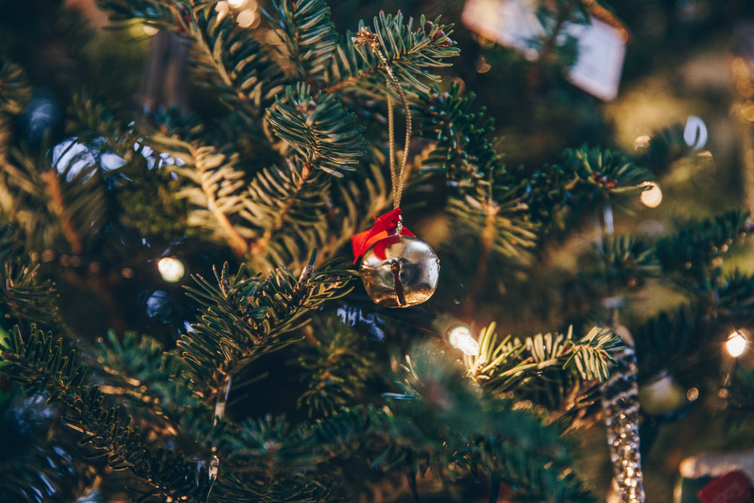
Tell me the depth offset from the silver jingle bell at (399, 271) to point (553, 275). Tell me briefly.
By about 12.1 centimeters.
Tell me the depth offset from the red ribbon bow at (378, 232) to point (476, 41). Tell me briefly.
By about 11.4 centimeters.
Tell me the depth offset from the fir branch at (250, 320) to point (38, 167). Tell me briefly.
By about 9.3 centimeters.
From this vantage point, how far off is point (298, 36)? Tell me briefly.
About 24.1 centimeters.
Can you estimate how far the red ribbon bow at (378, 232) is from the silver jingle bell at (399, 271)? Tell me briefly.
Close to 2.3 centimeters.
